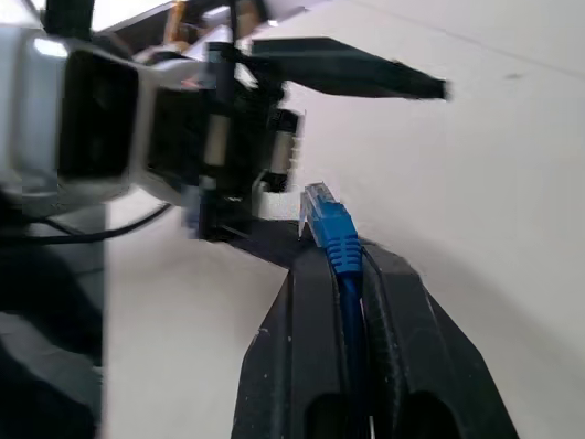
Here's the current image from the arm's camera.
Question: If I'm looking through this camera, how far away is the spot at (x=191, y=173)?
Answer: 15.8 cm.

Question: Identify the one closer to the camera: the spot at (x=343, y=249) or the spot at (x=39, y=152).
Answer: The spot at (x=343, y=249).

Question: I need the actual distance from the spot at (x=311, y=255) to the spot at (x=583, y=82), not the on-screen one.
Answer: 32.0 cm.

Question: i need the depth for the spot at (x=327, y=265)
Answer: 8.2 cm.

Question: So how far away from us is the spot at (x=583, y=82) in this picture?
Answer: 30.8 cm.

